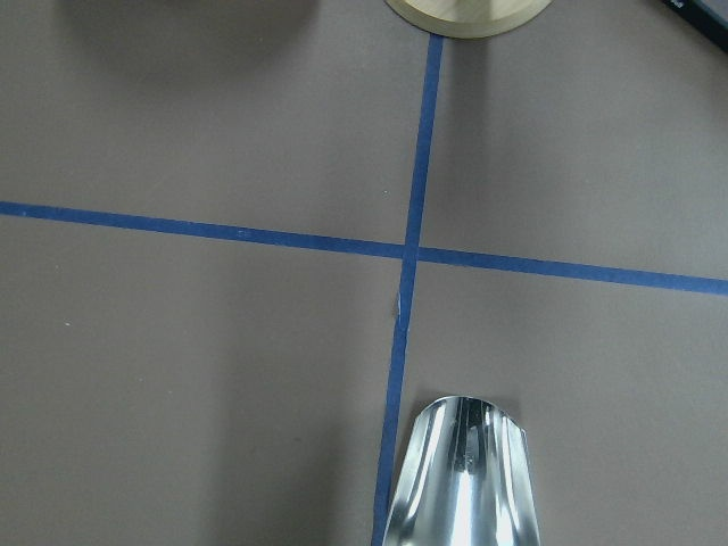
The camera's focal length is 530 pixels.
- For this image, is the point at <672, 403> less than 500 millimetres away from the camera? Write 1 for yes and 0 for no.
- 1
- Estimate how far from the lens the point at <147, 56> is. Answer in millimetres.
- Relative to the camera, the point at <147, 56> sits at a depth of 392 millimetres.
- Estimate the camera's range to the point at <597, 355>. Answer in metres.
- The point at <597, 355> appears at a camera distance of 0.358 metres.
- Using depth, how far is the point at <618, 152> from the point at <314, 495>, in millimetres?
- Measured point to point, the point at <618, 152> and the point at <314, 495> are 318 millimetres apart.
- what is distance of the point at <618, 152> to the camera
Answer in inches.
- Along the camera's viewing axis, the point at <618, 152> is 14.4 inches out.
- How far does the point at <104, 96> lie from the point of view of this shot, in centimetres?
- The point at <104, 96> is at a depth of 39.3 centimetres.
